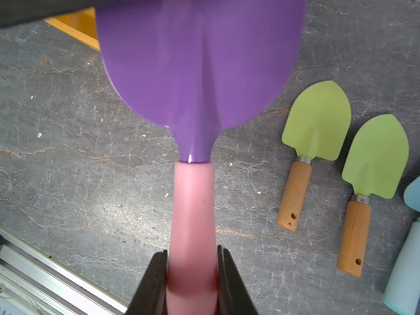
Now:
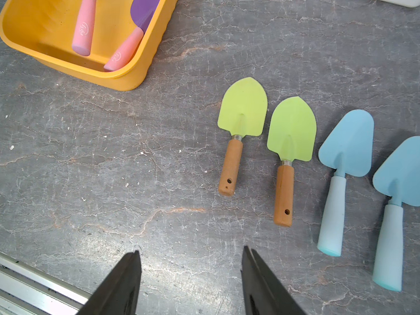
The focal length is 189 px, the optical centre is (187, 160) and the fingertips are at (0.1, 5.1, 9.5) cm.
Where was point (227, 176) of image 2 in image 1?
[291, 210]
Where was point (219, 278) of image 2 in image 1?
[260, 309]
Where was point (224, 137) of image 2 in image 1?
[287, 155]
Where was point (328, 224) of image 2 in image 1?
[402, 278]
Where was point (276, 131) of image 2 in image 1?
[355, 158]
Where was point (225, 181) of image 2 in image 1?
[288, 216]
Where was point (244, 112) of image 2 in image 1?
[317, 127]
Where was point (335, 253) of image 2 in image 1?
out of view
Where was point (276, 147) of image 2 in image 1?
[351, 177]
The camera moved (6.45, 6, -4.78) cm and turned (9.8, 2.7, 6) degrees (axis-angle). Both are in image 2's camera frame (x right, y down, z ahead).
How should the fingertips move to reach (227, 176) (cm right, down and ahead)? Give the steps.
In image 1: (291, 210)
Lens distortion: small
Without the rotation = (291, 210) rotated by (-9.8, -2.7, -6) degrees = (292, 233)
Disparity in x = 292 - 227 = 65 px
Pixels from centre = 292 - 187 = 105 px
Depth = (focal length * move right - pixels from centre * move ahead) / disparity = (189 * 6.45 - 105 * (-4.78)) / 65 = (1219.05 - (-501.9)) / 65 = 1720.95 / 65 = 26.5 cm
Right of the camera = (x - centre x) * depth / focal length = (227 - 187) * 26.5 / 189 = 5.6 cm
Down from the camera = (y - centre y) * depth / focal length = (176 - 160) * 26.5 / 189 = 2.2 cm
From the fingertips = (right, down, depth) - fingertips = (5.6, 2.2, 26.5) - (0.1, 5.1, 9.5) = (5.5, -2.9, 17.0) cm
Is that point where the fingertips would close? no
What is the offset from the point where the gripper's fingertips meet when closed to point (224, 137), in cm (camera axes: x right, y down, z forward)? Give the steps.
In image 1: (287, 155)
Lens distortion: small
Without the rotation = (287, 155) rotated by (-9.8, -2.7, -6) degrees = (277, 177)
Disparity in x = 277 - 224 = 53 px
Pixels from centre = 277 - 187 = 90 px
Depth = (focal length * move right - pixels from centre * move ahead) / disparity = (189 * 6.45 - 90 * (-4.78)) / 53 = (1219.05 - (-430.2)) / 53 = 1649.25 / 53 = 31.1 cm
Right of the camera: about 6.1 cm
Down from the camera: about -3.5 cm
From the fingertips = (right, down, depth) - fingertips = (6.1, -3.5, 31.1) - (0.1, 5.1, 9.5) = (6.0, -8.6, 21.6) cm
Is that point where the fingertips would close? no
